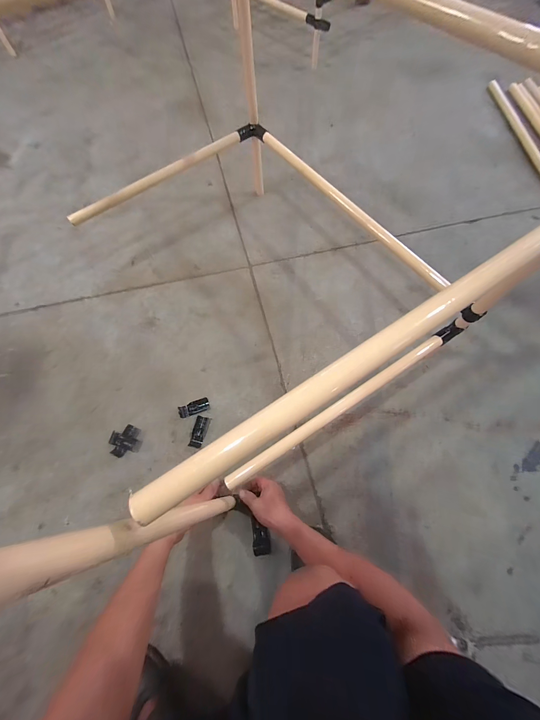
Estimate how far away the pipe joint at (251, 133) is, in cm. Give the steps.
Endpoints: (236, 130), (266, 130)
Real size ≈ 9.4 cm
Size in the image = 266 − 236 = 30 px
Focal length ≈ 270 px
Depth = focal length × real size ÷ size in the image = 270 × 9.4 ÷ 30 = 84.6 cm
